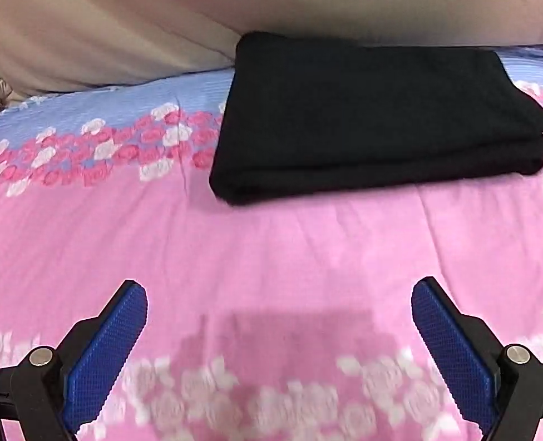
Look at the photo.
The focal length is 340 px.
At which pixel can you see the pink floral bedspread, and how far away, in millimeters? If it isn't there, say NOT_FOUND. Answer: (334, 238), 245 millimeters
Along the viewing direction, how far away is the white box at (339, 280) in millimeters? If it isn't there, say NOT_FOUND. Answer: NOT_FOUND
